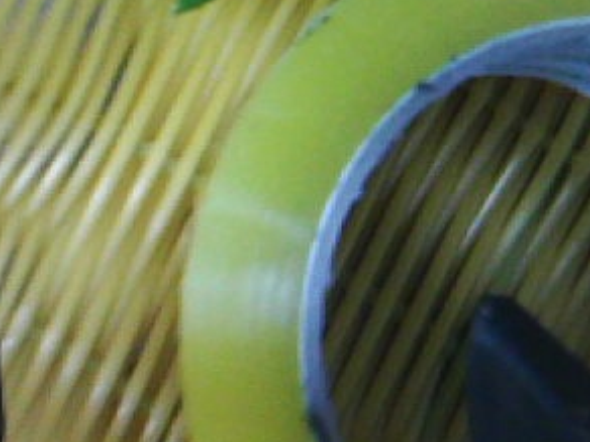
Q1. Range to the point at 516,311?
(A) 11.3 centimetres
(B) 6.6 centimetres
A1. A

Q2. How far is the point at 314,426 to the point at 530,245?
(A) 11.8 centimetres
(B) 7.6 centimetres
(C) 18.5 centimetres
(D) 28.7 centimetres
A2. B

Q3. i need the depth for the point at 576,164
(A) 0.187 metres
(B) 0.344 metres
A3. A

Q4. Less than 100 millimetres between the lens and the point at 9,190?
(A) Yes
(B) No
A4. B

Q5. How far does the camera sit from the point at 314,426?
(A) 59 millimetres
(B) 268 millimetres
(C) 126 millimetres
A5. C

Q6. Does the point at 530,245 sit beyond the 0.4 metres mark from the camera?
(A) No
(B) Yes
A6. A

